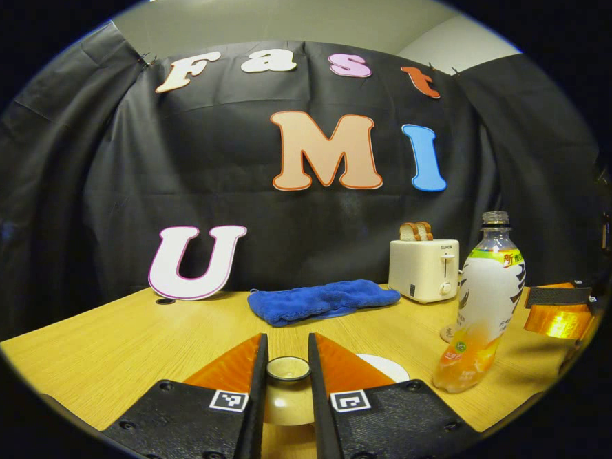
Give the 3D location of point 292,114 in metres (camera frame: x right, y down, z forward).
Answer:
(-0.037, -0.427, 0.631)

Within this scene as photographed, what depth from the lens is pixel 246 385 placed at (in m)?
0.068

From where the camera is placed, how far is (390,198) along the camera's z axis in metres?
0.674

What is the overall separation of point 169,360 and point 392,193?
2.415ft

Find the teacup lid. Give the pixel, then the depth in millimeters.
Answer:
[288,367], 98 millimeters

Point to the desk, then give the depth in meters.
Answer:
[124, 345], 0.196 meters

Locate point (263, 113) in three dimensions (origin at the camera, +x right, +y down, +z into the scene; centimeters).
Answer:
(-13.2, -44.0, 62.8)

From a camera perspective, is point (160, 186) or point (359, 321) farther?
point (160, 186)

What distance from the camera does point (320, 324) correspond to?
364 millimetres

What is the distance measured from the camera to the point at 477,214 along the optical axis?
61.5 cm

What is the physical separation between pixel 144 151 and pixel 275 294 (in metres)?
0.711

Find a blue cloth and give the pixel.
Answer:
(323, 300)

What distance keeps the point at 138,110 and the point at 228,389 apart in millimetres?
1016

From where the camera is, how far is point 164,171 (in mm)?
604

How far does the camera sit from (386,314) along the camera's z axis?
39.2cm

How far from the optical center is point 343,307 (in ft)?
1.399

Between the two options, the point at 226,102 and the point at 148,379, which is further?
the point at 226,102

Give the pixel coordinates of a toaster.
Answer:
[424, 269]

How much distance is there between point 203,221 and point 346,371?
2.147ft

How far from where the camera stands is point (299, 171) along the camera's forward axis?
2.086 ft

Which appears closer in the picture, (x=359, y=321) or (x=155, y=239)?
(x=359, y=321)

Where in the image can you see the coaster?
[387, 365]
